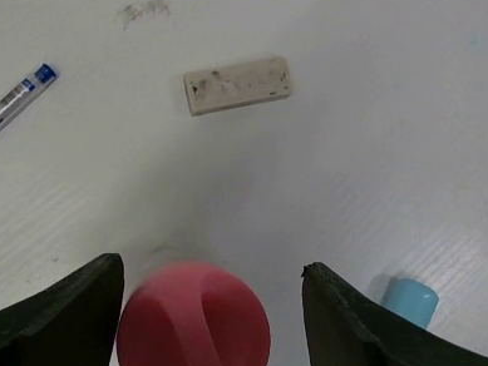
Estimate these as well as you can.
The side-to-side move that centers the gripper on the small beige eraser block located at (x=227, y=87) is 0.004 m to the right.
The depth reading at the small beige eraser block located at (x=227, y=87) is 0.250 m.
